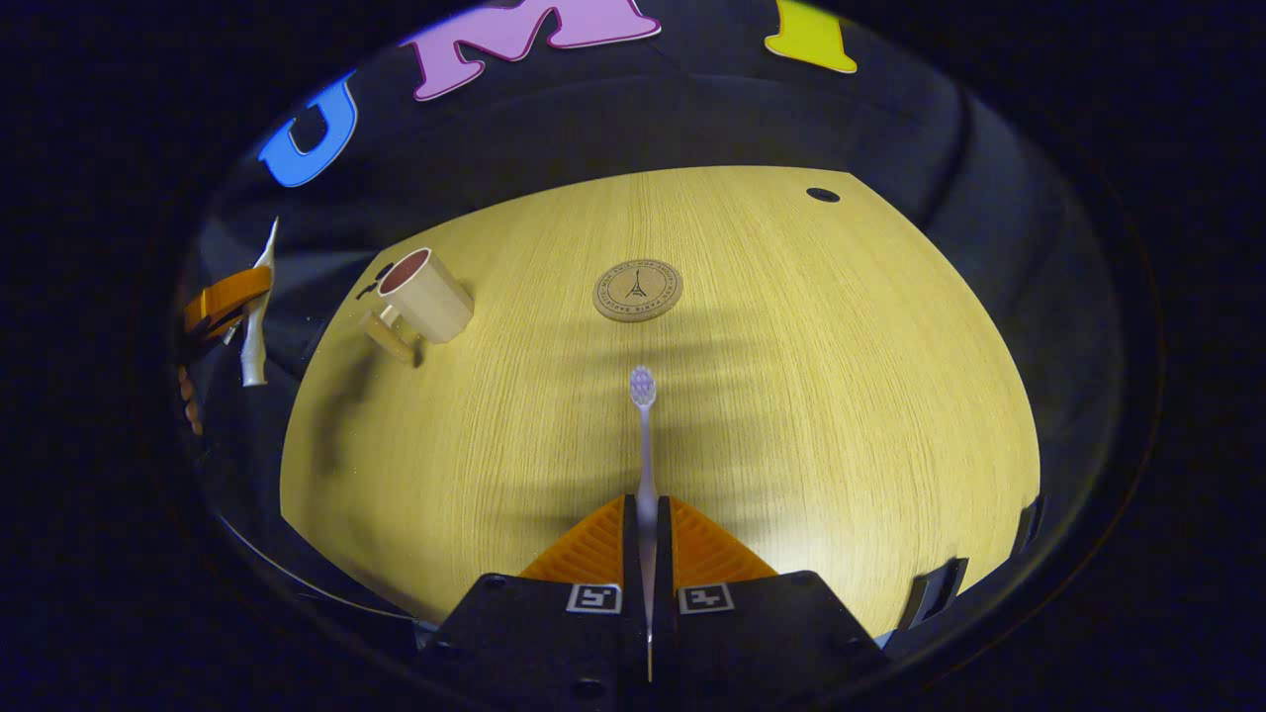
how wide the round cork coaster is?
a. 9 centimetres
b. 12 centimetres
a
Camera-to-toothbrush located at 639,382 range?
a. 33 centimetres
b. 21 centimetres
b
